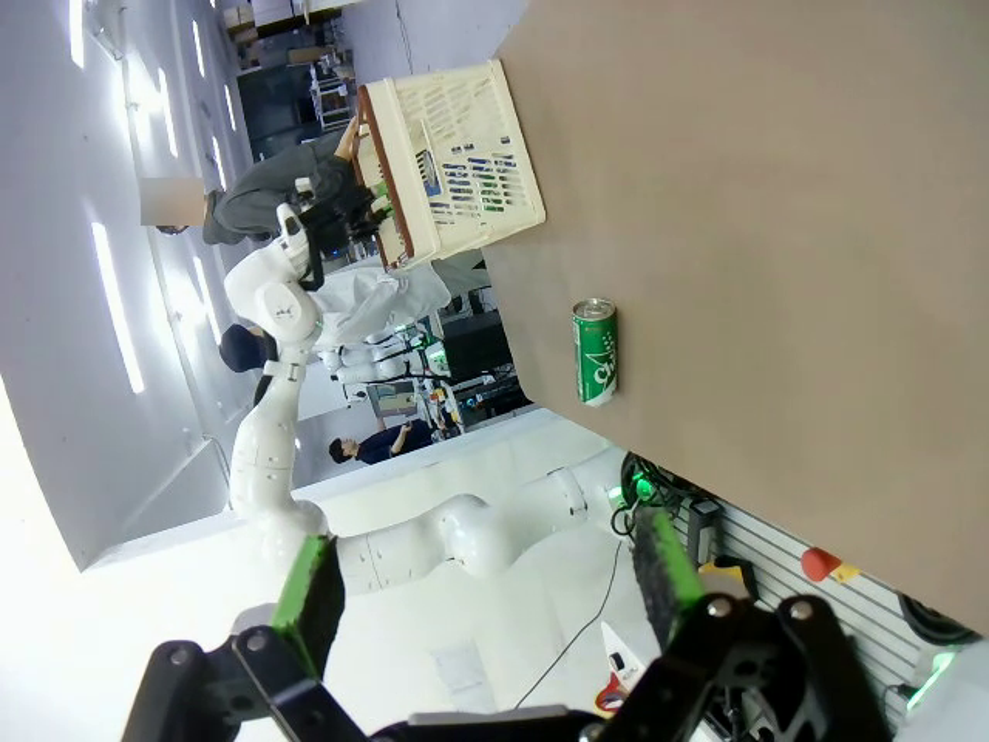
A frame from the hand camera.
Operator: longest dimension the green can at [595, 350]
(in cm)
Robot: approx. 13.7 cm
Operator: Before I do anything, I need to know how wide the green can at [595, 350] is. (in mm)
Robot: approx. 52 mm
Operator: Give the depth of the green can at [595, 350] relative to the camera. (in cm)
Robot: approx. 66.7 cm
